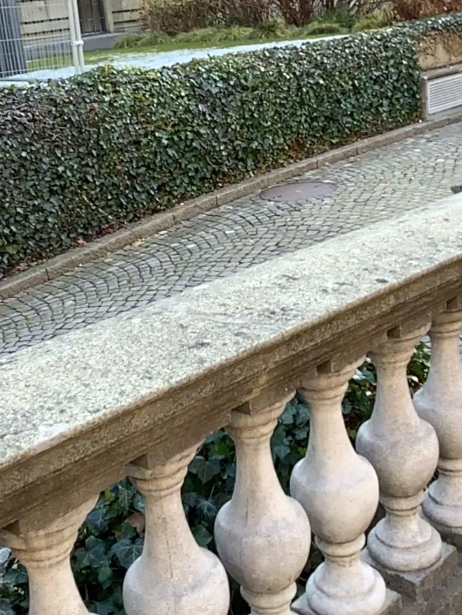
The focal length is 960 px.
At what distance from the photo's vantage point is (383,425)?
2.27m

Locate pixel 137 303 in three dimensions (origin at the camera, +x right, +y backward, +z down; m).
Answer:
(-0.18, -1.81, -0.01)

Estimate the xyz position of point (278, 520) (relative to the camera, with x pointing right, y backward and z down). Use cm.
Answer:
(10, -195, 43)

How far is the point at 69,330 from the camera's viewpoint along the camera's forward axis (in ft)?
5.54

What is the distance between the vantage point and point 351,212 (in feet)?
8.03

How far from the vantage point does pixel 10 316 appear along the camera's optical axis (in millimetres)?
1817

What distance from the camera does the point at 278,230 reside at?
2303mm

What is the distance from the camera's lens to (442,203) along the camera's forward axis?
8.10ft

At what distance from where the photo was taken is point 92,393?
143 cm

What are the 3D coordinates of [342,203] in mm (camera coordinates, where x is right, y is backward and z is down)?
(299, -2574, -280)

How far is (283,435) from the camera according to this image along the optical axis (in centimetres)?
263

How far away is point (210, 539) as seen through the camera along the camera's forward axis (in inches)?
92.7
